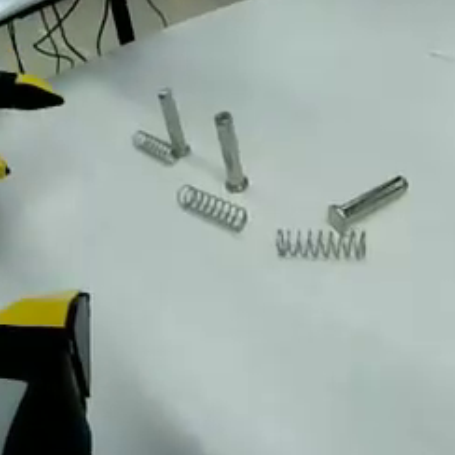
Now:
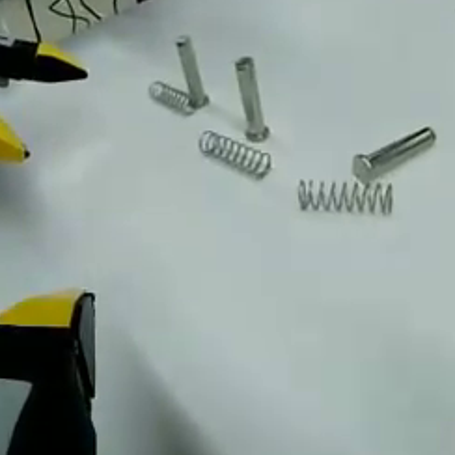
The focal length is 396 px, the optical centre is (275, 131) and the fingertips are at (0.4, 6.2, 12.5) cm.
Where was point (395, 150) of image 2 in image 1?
[368, 200]
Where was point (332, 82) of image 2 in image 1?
[309, 132]
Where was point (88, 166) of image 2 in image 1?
[72, 206]
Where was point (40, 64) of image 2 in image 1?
[19, 91]
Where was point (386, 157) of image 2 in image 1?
[360, 207]
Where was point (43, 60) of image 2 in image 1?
[23, 88]
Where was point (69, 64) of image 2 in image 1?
[49, 92]
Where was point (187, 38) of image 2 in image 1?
[168, 90]
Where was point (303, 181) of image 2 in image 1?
[280, 230]
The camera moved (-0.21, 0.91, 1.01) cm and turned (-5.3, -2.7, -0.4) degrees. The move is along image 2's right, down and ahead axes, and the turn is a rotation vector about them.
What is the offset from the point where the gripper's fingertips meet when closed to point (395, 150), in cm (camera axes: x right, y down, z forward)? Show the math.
Match in image 1: (368, 200)
Lens distortion: too large to triangulate
Depth ≈ 23.2 cm
Right of the camera ≈ 7.2 cm
Down from the camera ≈ 1.2 cm
Offset = (right, down, depth) - fingertips = (7.2, 1.2, 23.2) - (0.4, 6.2, 12.5) = (6.8, -5.0, 10.7) cm
Would the fingertips close on that exact spot? no
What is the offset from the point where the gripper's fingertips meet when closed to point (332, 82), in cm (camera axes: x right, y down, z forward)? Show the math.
Match in image 1: (309, 132)
Lens distortion: too large to triangulate
Depth ≈ 32.1 cm
Right of the camera = (x - centre x) · depth / focal length = (332 - 275) · 32.1 / 396 = 4.6 cm
Down from the camera = (y - centre y) · depth / focal length = (82 - 131) · 32.1 / 396 = -4.0 cm
Offset = (right, down, depth) - fingertips = (4.6, -4.0, 32.1) - (0.4, 6.2, 12.5) = (4.2, -10.2, 19.6) cm
Would the fingertips close on that exact spot? no
